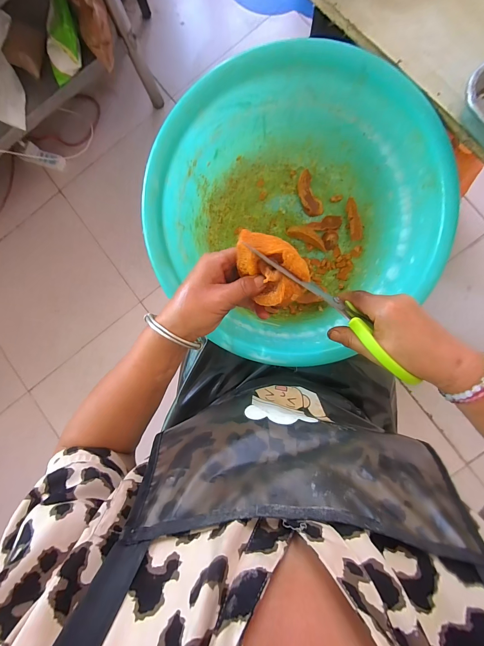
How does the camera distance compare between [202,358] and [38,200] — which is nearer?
[202,358]

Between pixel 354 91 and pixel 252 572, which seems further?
pixel 354 91

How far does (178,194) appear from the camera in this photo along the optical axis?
447 mm

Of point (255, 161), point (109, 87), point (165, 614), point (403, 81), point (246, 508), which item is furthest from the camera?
point (109, 87)

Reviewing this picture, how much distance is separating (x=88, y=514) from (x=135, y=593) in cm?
8.0

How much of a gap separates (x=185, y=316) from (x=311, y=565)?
0.716 feet

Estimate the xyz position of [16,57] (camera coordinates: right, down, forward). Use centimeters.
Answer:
(-65.9, -77.3, 82.7)

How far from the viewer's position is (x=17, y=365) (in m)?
1.228

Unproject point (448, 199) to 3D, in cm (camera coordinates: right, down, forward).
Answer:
(27.9, -16.7, 38.4)

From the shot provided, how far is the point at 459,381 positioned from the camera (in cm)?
27.4

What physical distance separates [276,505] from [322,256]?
1.503 feet

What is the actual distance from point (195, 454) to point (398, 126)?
0.502m

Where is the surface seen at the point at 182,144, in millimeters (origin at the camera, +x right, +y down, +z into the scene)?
(-86, -258, 409)

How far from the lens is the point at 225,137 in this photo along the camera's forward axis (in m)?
0.458

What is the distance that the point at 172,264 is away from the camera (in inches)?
16.64

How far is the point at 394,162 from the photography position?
17.27 inches

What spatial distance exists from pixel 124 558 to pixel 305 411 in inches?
9.06

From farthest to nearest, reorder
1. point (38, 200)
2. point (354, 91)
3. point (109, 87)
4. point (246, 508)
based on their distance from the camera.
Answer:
point (38, 200)
point (109, 87)
point (354, 91)
point (246, 508)

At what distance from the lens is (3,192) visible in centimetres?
122.7

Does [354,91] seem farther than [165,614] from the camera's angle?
Yes

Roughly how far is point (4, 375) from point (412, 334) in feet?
5.159

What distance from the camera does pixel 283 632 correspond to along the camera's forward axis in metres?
0.150

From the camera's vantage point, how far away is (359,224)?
1.723 feet
